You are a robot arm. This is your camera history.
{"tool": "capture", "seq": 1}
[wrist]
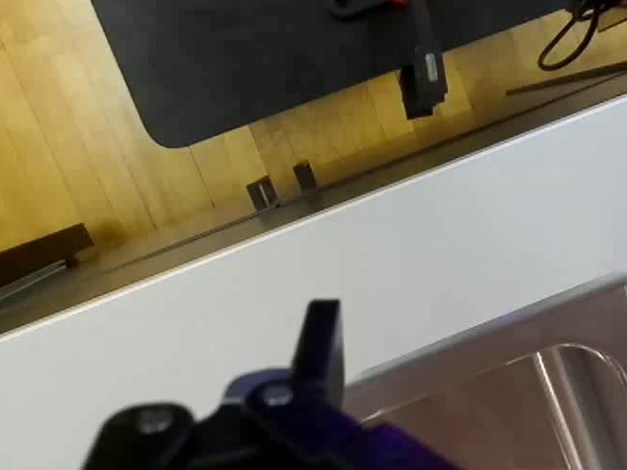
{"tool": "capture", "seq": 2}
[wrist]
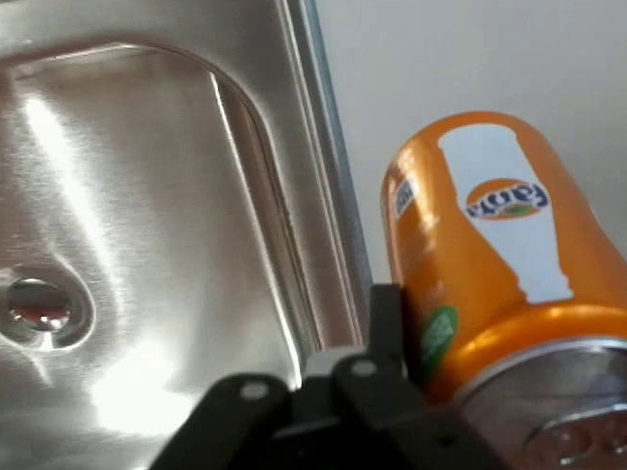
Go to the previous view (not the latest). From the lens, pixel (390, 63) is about 48.6 cm away.
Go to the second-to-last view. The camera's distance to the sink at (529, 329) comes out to 45.2 cm.
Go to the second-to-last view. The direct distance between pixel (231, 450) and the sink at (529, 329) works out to 37.4 cm.
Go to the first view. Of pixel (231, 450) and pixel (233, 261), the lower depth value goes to pixel (231, 450).
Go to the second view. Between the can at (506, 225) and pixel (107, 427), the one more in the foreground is the can at (506, 225).
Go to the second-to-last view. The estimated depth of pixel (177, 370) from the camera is 47.5 cm.
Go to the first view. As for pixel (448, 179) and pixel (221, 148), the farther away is pixel (221, 148).
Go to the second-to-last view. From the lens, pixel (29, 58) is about 125.2 cm away.
